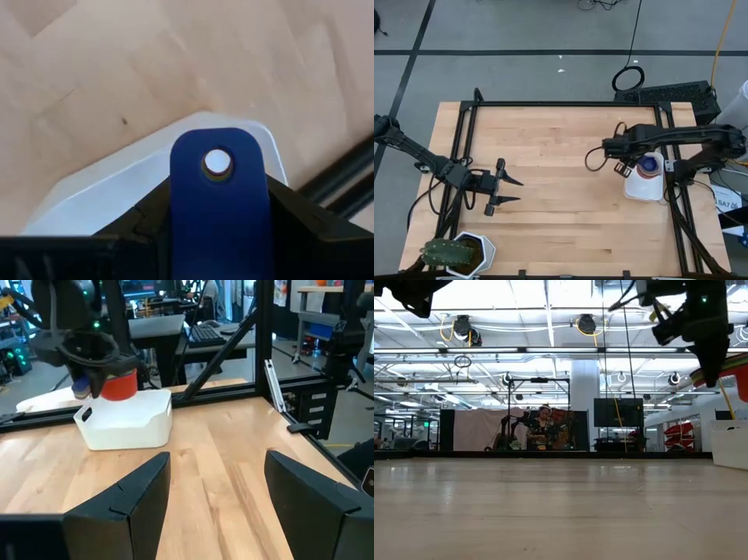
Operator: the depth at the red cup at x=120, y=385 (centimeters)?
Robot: 49.5 centimeters
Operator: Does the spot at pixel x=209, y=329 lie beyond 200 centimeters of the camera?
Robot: no
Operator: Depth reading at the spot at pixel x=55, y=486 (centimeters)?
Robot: 46.2 centimeters
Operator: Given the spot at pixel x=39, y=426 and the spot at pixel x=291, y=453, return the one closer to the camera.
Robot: the spot at pixel x=291, y=453
